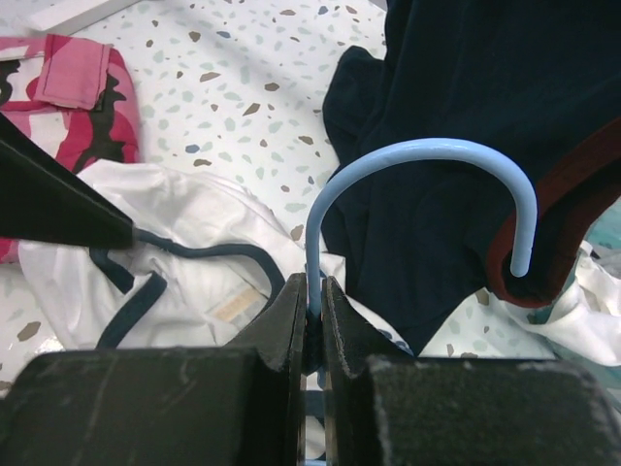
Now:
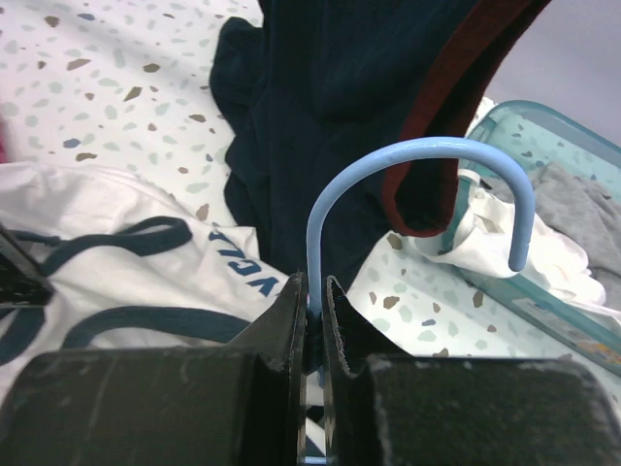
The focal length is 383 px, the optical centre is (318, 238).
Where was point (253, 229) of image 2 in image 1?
[343, 259]
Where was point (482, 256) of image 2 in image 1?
[583, 337]
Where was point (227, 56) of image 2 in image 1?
[344, 84]
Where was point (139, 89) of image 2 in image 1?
[257, 106]
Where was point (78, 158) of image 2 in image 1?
[195, 163]
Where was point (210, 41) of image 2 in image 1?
[328, 66]
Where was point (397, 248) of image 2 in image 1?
[483, 303]
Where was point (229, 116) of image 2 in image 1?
[336, 142]
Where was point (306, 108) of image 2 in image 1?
hidden
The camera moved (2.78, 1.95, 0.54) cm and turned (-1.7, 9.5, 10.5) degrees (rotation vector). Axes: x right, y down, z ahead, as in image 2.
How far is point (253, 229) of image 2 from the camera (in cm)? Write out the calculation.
Same point in image 1: (343, 259)
Lens distortion: small
With the camera's turn undone = (343, 259) rotated by (1.7, -9.5, -10.5) degrees = (282, 249)
Disparity in x = 282 - 253 = 29 px
Pixels from centre = 282 - 318 = -36 px
Depth = (focal length · move right - pixels from centre · move ahead) / disparity = (383 · 2.78 - (-36) · 0.54) / 29 = (1064.74 - (-19.44)) / 29 = 1084.18 / 29 = 37.4 cm
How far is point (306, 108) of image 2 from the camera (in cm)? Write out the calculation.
Same point in image 1: hidden, so can't triangulate
Estimated depth ≈ 36.9 cm
